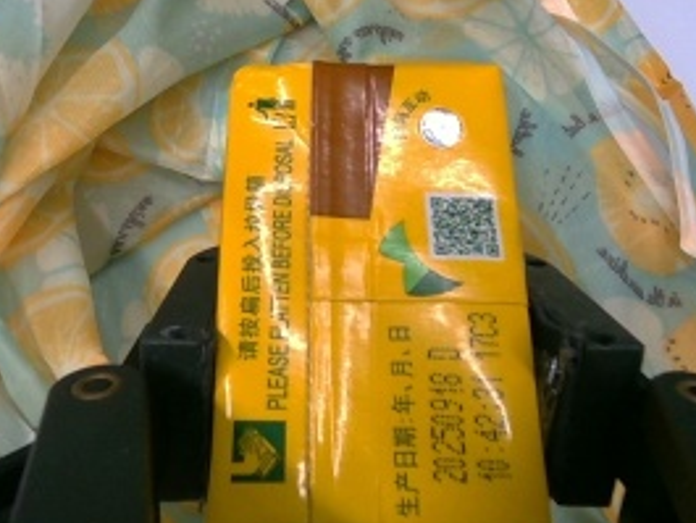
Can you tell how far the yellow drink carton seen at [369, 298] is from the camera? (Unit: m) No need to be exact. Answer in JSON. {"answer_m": 0.08}
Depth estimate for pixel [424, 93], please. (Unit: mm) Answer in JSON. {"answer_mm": 88}
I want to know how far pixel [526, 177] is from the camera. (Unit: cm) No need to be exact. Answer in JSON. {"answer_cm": 17}
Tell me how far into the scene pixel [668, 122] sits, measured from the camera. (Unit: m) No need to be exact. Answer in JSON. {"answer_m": 0.17}
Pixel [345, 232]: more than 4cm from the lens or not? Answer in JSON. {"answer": true}
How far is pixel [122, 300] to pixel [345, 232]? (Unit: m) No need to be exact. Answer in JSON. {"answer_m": 0.11}
